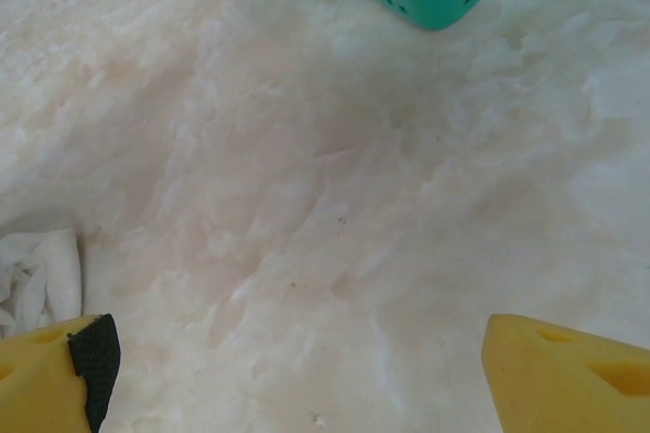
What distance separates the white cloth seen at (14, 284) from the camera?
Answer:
The scene depth at the white cloth seen at (14, 284) is 28 cm.
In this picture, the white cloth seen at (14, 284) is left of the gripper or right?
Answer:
Relative to my fingers, the white cloth seen at (14, 284) is on my left.
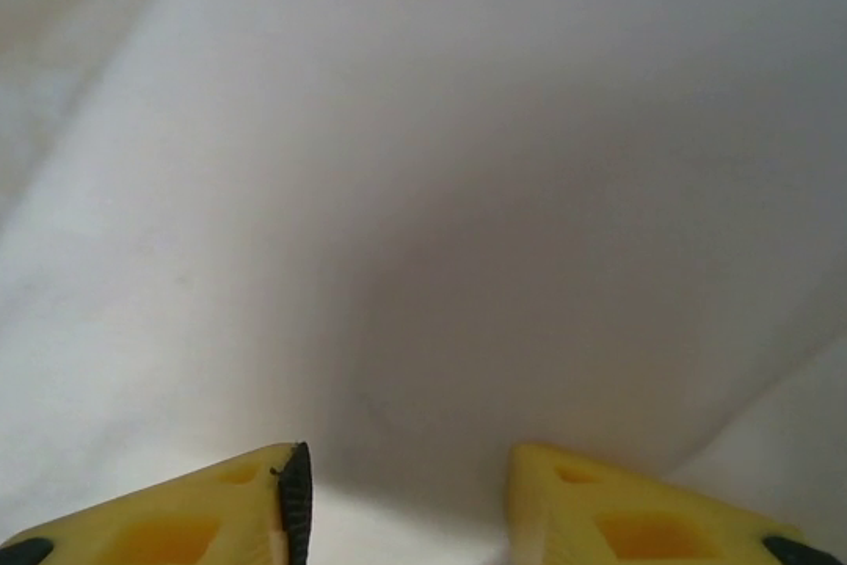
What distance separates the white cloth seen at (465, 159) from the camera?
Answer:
The scene depth at the white cloth seen at (465, 159) is 10 cm.
